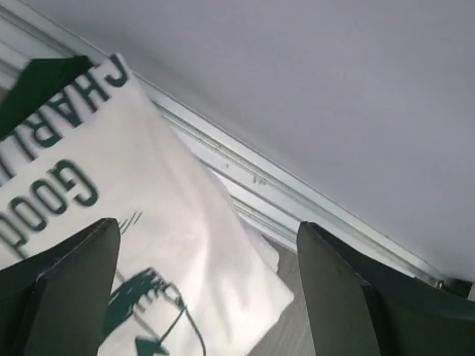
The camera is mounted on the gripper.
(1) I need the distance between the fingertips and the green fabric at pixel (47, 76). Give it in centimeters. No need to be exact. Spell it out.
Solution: seventeen centimetres
